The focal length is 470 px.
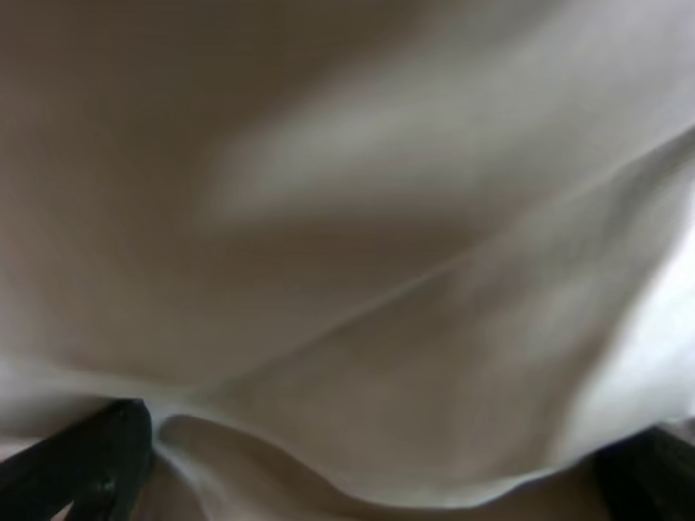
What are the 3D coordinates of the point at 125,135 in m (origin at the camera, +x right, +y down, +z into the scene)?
(-0.039, -0.022, 0.084)

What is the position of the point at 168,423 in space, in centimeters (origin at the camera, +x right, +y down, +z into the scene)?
(-3.8, 3.4, 10.1)

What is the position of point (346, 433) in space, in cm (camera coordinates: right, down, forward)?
(0.0, 3.5, 9.6)

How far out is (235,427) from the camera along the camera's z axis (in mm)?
99

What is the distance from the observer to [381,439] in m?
0.10

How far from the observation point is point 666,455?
0.07 m

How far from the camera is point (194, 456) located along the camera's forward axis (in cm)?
10.1

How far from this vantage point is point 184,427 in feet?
0.33

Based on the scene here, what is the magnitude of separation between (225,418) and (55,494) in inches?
1.31

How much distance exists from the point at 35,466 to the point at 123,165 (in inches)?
1.95

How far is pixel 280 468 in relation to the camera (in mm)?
99

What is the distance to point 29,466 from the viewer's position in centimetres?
6.9

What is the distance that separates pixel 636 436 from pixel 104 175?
0.348 ft

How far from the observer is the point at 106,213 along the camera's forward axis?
0.290 ft

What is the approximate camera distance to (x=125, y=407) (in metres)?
0.09
